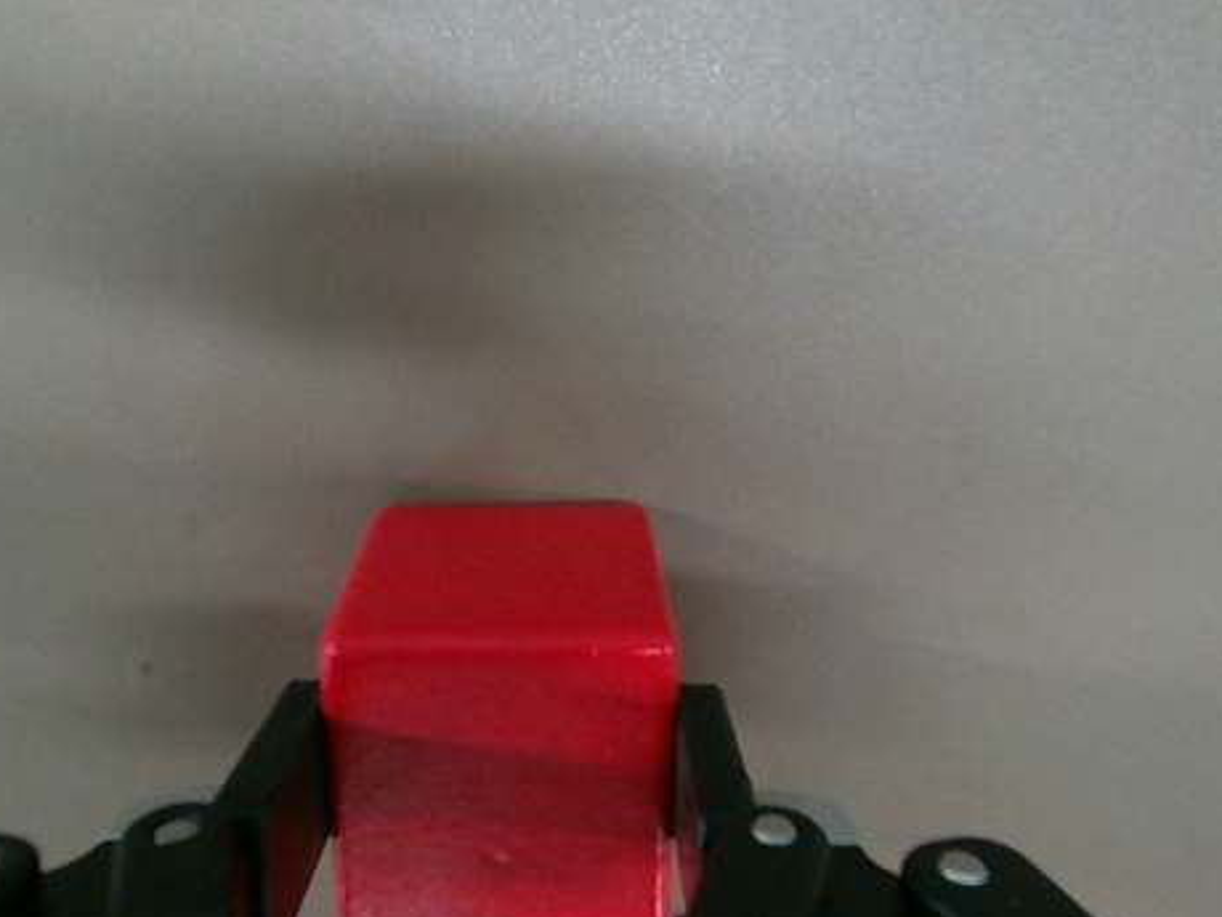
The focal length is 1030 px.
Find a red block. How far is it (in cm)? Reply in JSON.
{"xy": [500, 676], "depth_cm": 14.2}
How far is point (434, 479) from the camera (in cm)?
18.2
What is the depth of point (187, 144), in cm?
16.6
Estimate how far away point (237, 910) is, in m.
0.102
